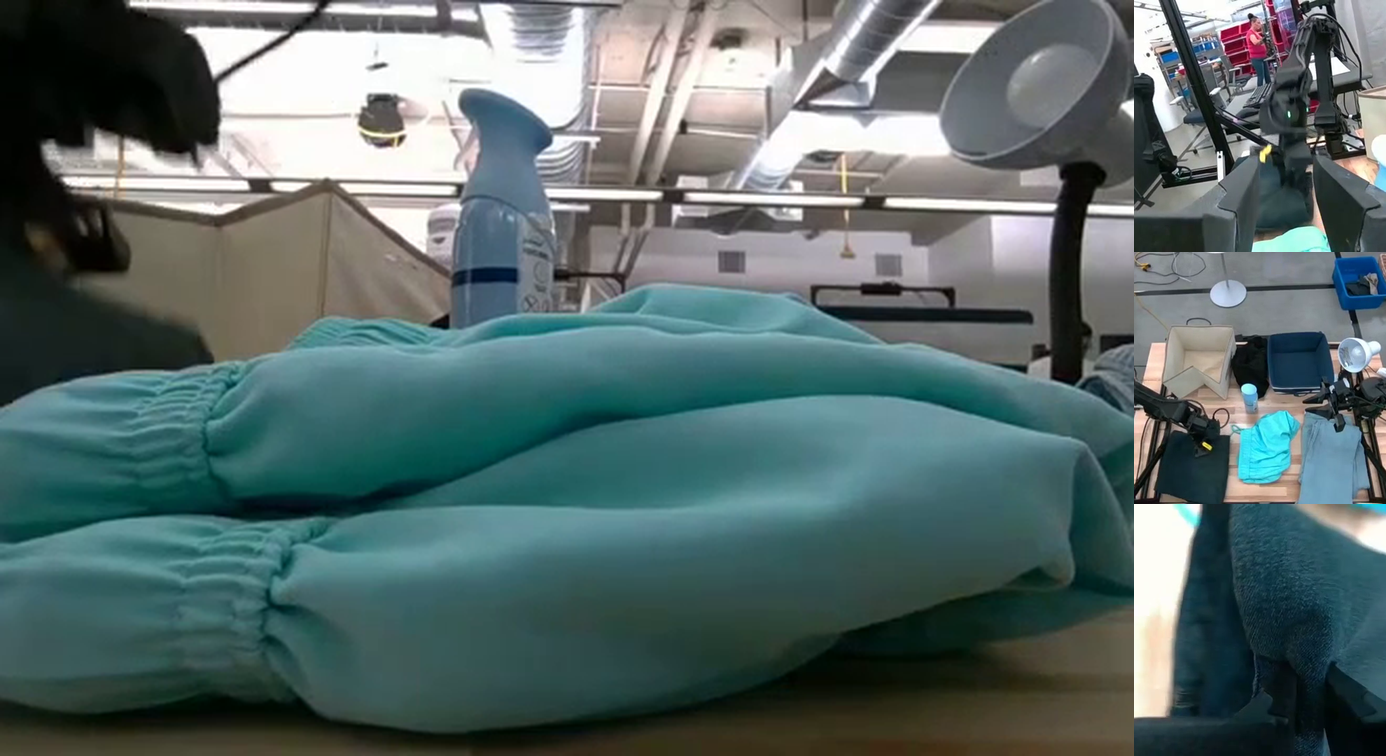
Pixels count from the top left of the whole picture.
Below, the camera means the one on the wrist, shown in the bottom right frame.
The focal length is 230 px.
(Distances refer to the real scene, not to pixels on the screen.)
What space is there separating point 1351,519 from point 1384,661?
0.139 metres

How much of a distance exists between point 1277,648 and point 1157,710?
0.424 feet

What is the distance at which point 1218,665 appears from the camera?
146mm

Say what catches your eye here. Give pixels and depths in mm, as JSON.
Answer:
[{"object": "dark green cloth", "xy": [1294, 661], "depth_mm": 91}]

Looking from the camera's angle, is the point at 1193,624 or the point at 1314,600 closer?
the point at 1314,600

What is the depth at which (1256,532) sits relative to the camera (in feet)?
0.378

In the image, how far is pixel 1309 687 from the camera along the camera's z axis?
8.5 centimetres

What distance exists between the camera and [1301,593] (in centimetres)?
10.3

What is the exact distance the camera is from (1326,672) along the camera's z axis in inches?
3.39

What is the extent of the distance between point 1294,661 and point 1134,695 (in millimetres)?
139

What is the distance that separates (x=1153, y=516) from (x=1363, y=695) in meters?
0.169

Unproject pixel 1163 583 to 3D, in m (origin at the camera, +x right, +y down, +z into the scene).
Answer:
(-0.067, -0.033, 0.169)

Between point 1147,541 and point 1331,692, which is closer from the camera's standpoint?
point 1331,692

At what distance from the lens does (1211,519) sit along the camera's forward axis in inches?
5.63

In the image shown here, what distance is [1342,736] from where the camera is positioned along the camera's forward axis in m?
0.068

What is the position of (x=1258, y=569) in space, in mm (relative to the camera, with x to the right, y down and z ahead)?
(-1, -29, 109)

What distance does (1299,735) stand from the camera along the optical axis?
8.5 cm

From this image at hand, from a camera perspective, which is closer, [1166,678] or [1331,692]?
[1331,692]
